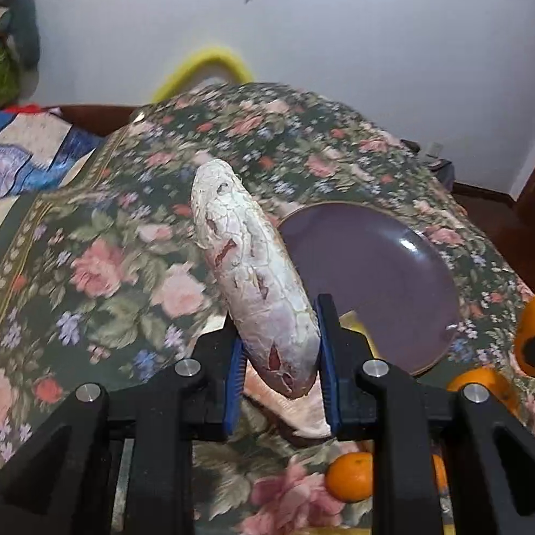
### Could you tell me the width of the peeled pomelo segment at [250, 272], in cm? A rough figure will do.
Somewhere near 2 centimeters.

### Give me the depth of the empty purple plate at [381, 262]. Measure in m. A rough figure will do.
Around 0.32 meters.

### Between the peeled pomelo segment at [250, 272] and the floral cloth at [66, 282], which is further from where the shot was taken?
I'd go with the floral cloth.

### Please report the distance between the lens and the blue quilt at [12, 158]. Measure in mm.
The blue quilt at [12, 158] sits about 598 millimeters away.

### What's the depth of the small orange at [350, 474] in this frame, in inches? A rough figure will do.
Maybe 6 inches.

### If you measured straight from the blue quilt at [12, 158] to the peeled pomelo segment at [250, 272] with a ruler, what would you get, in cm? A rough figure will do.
I'd say 84 centimeters.

